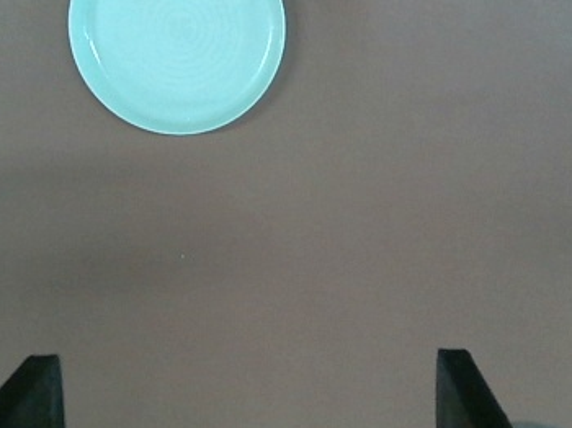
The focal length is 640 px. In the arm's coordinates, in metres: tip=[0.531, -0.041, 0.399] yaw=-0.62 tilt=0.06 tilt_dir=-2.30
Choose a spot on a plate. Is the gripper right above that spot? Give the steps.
Plate: pixel (177, 7)
Where the gripper would land: (284, 129)
Offset right in the image ≈ -0.091 m
Offset up in the image ≈ 0.108 m
Image right, in the arm's axes = (cos(yaw), sin(yaw)) = (cos(-0.62), sin(-0.62)) = (0.814, -0.581)
Image up, in the arm's axes = (-sin(yaw), cos(yaw)) = (0.581, 0.814)
Move = offset right × image right + offset up × image up = -0.091 × (0.814, -0.581) + 0.108 × (0.581, 0.814) = (-0.011, 0.141) m
Goal = tip + move = (0.531, -0.041) + (-0.011, 0.141) = (0.520, 0.100) m
Distance to move = √((-0.011)² + 0.141²) = 0.141 m
Lined up (within 0.02 m)? 0.141 ≥ 0.02, so no
